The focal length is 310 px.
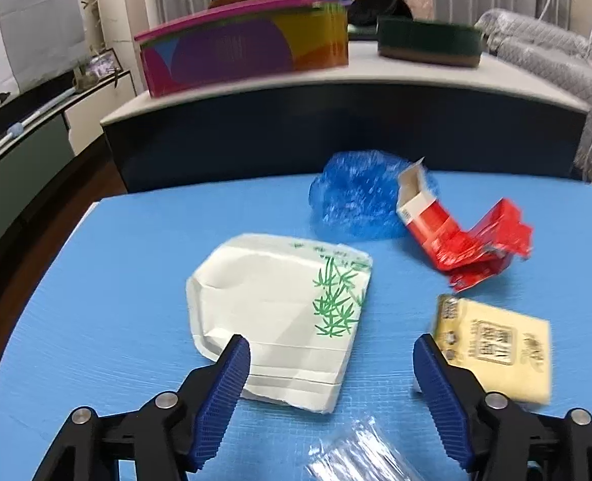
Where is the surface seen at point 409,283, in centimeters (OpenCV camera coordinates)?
(7.7, 2.9, 20.2)

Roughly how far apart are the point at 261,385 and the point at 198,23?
0.329 m

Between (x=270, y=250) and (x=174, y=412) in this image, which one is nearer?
(x=174, y=412)

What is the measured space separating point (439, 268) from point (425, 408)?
102mm

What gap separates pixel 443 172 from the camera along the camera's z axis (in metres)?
0.308

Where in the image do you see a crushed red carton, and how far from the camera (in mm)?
(460, 239), 216 mm

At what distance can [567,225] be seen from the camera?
0.717 ft

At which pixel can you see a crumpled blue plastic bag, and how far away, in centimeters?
[358,198], 24.1 centimeters

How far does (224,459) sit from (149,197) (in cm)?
29.8

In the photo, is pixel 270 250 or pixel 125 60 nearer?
pixel 270 250

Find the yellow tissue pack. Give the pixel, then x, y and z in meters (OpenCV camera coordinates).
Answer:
(500, 350), at (0.102, 0.055, 0.125)

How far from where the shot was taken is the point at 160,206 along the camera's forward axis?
318mm

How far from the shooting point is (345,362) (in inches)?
5.39

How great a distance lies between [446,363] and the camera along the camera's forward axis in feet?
0.279

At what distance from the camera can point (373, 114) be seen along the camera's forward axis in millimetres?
282

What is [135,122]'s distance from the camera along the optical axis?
311mm

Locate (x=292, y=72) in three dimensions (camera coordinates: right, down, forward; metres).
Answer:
(-0.008, -0.175, 0.293)

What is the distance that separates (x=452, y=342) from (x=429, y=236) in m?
0.095

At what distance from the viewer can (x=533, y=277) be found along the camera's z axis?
185 mm
